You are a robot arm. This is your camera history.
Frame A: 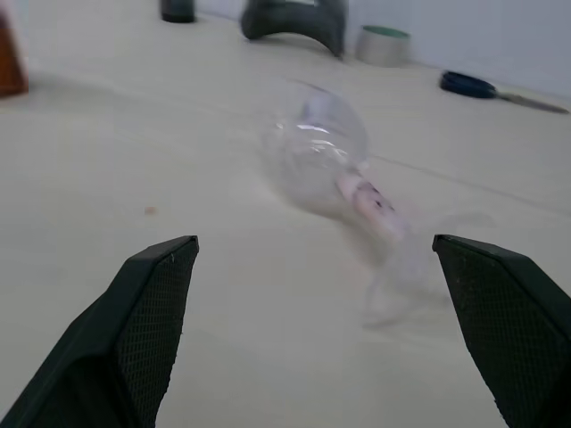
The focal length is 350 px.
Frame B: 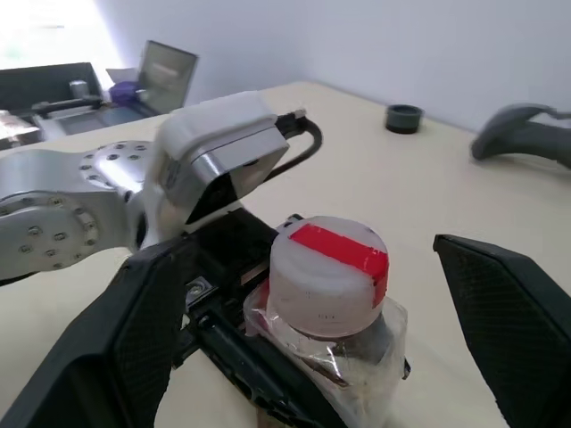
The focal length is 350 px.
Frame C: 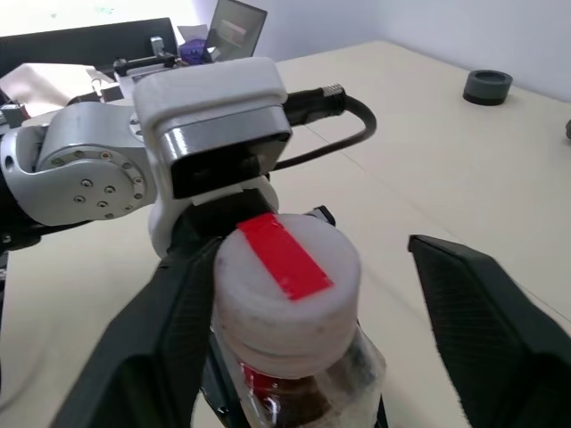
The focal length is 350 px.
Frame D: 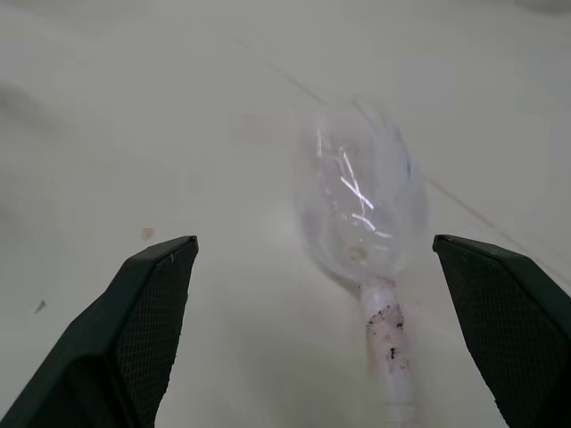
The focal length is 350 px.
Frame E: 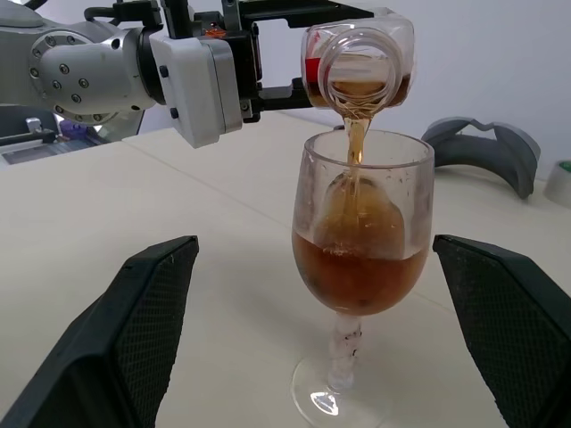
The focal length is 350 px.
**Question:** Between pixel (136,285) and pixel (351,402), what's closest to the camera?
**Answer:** pixel (136,285)

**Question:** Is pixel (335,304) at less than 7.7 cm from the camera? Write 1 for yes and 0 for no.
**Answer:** 0

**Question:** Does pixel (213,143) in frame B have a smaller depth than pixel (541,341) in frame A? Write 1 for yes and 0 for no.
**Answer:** 0

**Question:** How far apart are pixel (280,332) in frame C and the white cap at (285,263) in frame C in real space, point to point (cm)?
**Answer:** about 1.7 cm

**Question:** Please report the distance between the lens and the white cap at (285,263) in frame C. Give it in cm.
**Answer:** about 8.9 cm

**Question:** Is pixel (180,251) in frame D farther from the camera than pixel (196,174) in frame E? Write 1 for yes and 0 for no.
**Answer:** 0

